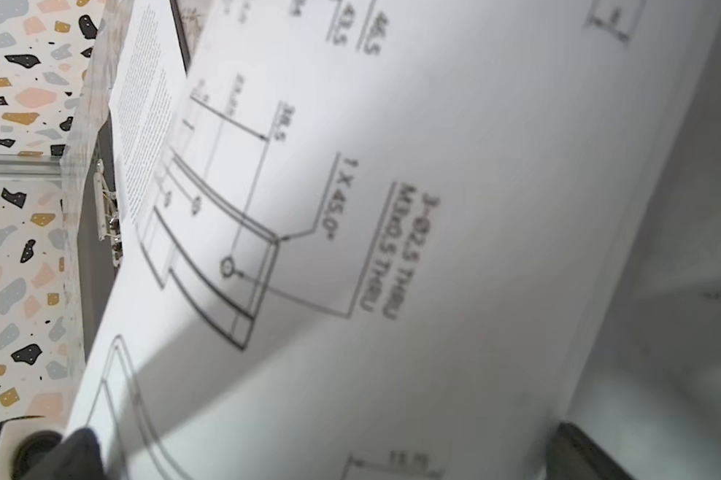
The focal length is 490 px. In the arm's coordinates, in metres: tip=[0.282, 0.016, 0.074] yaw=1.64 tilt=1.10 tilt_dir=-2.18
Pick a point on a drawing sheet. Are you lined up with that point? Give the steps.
Drawing sheet: at (392, 192)
Where the gripper would land, going straight down: (319, 451)
Offset right in the picture ≈ 0.031 m
Offset up in the picture ≈ 0.044 m
Picture right, in the arm's axes = (cos(yaw), sin(yaw)) = (cos(1.64), sin(1.64)) = (-0.069, 0.998)
Picture up, in the arm's axes = (-sin(yaw), cos(yaw)) = (-0.998, -0.069)
Move = offset right × picture right + offset up × picture up = 0.031 × (-0.069, 0.998) + 0.044 × (-0.998, -0.069) = (-0.046, 0.028) m
Target = tip + move = (0.282, 0.016) + (-0.046, 0.028) = (0.236, 0.044) m
Length of the move = √((-0.046)² + 0.028²) = 0.054 m
Lined up (within 0.02 m)? 0.054 ≥ 0.02, so no
